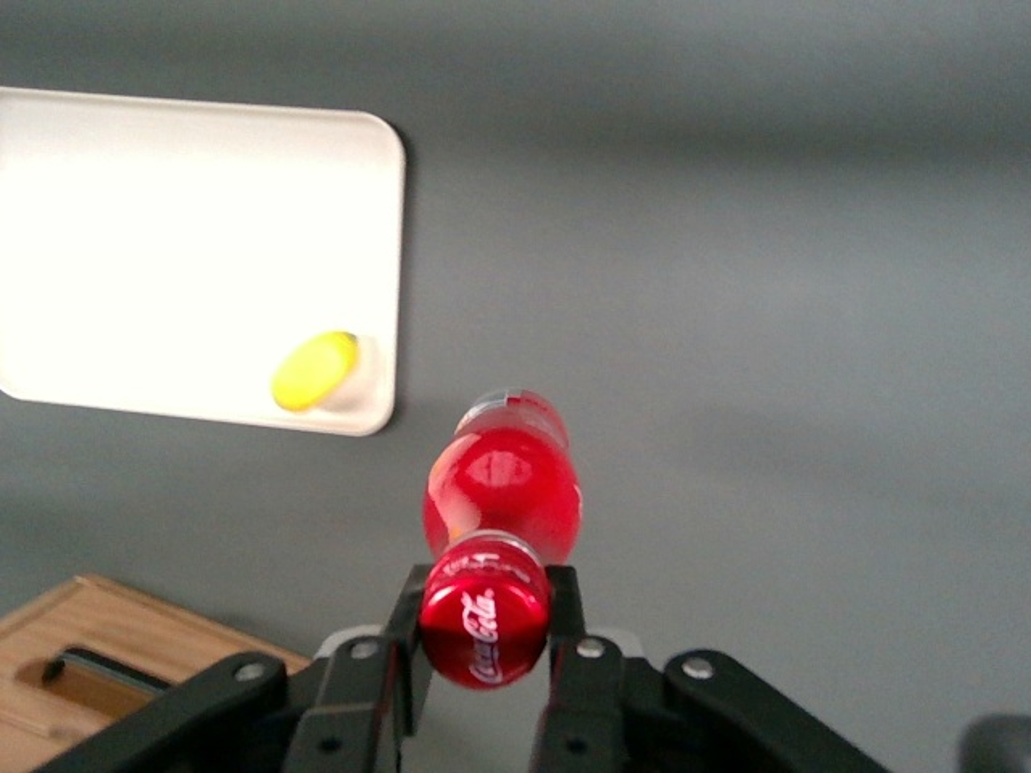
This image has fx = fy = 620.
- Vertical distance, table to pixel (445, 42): 0.0 cm
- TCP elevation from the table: 37.3 cm
